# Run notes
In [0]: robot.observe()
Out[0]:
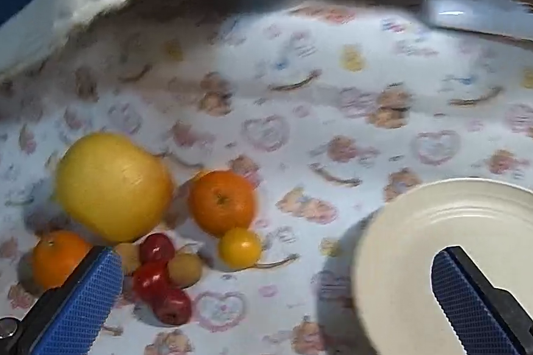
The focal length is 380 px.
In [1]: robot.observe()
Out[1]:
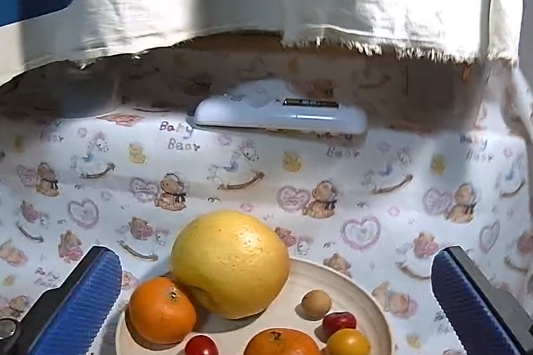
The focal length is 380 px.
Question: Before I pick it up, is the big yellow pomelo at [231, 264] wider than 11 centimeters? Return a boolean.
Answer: false

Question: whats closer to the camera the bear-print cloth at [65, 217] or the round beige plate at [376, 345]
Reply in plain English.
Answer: It's the round beige plate.

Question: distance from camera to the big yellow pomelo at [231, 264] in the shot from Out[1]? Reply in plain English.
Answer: I'd estimate 24.0 centimeters.

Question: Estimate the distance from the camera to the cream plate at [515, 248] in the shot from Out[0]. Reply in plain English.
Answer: Depth: 23.1 centimeters.

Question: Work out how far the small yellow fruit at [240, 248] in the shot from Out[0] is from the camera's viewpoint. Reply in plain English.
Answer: That's 23.9 centimeters.

